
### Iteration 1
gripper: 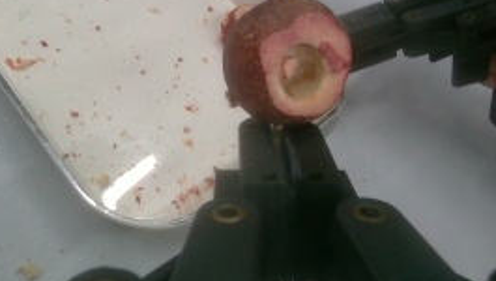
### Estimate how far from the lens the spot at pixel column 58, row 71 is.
16.3 centimetres

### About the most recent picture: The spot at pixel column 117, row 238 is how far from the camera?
14.2 centimetres


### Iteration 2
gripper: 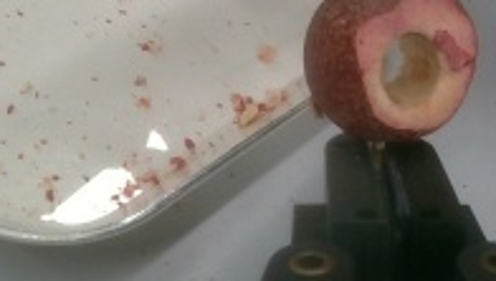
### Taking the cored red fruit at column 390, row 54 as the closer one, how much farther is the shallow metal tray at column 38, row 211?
5.6 centimetres

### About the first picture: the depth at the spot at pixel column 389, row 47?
19.2 centimetres

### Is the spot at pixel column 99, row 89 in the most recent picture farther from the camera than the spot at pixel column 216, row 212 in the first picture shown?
yes

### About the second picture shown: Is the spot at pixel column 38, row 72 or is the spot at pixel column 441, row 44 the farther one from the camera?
the spot at pixel column 38, row 72

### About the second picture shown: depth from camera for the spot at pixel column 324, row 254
7.1 centimetres

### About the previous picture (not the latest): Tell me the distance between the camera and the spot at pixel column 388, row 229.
6.5 centimetres

